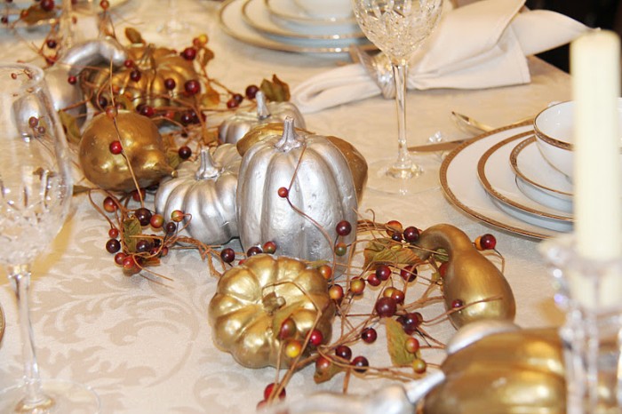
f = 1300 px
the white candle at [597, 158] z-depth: 27.6 in
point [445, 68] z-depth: 57.4 in
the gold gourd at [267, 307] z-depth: 38.2 in
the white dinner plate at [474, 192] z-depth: 45.7 in
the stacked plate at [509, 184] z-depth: 45.4 in
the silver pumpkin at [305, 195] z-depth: 41.2 in
